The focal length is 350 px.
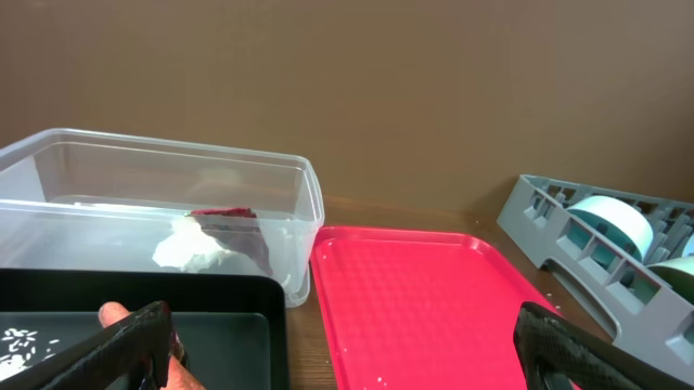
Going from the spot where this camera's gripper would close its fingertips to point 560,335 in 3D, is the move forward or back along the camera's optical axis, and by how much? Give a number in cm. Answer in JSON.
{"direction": "back", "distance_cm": 1.9}

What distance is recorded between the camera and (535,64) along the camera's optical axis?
56.6 centimetres

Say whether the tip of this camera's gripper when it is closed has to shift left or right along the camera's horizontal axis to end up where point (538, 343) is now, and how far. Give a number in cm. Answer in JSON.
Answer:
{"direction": "right", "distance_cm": 4.7}

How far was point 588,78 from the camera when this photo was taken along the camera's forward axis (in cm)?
58.7

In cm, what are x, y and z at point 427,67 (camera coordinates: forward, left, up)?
(55.1, -12.6, 20.2)

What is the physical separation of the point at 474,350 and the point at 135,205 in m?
0.45

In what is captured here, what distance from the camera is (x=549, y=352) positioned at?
0.08 m

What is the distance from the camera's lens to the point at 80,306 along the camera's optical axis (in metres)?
0.31

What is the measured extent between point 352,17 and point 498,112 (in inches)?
11.35

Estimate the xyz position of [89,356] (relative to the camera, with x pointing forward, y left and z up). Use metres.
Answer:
(0.065, 0.048, -0.030)

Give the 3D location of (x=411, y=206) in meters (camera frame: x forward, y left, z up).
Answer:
(0.664, -0.120, -0.019)

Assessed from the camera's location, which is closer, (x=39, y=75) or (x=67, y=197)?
(x=67, y=197)

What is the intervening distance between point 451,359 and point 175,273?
28.2cm

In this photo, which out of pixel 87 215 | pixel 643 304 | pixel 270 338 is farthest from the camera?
pixel 643 304

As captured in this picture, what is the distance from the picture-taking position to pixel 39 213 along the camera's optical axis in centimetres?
28.0

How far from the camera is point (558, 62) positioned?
0.57 meters

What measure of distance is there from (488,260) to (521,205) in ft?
0.47

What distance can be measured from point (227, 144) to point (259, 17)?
0.20 meters

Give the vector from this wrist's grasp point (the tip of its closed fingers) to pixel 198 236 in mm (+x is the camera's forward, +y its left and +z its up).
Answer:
(225, 135, -3)

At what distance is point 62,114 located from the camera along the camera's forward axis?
520 mm

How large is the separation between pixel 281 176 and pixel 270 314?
19.4cm

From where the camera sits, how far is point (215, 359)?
0.994ft

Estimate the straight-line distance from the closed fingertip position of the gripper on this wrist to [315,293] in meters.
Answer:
0.32

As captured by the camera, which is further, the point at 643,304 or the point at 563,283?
the point at 563,283

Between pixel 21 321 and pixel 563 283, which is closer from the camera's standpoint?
pixel 21 321

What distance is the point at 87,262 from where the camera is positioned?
0.31 meters

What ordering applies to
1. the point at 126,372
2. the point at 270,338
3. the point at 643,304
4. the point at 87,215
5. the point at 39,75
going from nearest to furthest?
the point at 126,372, the point at 87,215, the point at 270,338, the point at 643,304, the point at 39,75
